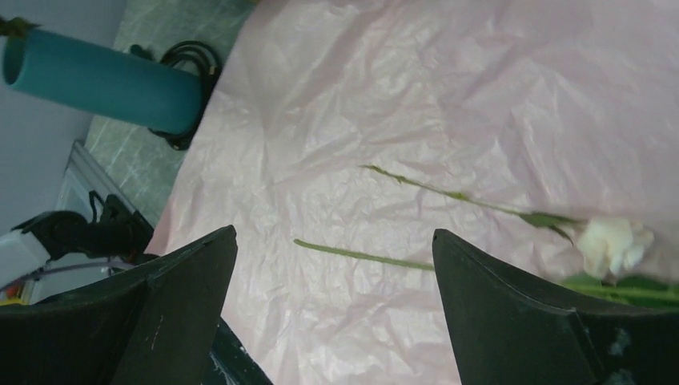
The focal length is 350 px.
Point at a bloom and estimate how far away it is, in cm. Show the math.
Position in the image: (614, 242)
Edge pixels: (594, 276), (627, 220)
Span in pixels = √((627 − 594)² + (276 − 220)²) = 65 px
True span ≈ 4.8 cm
Distance from the camera = focal length × true span / span in pixels = 350 × 4.8 / 65 = 25.8 cm
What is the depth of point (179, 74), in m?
0.50
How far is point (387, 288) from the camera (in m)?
0.38
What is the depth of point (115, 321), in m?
0.07
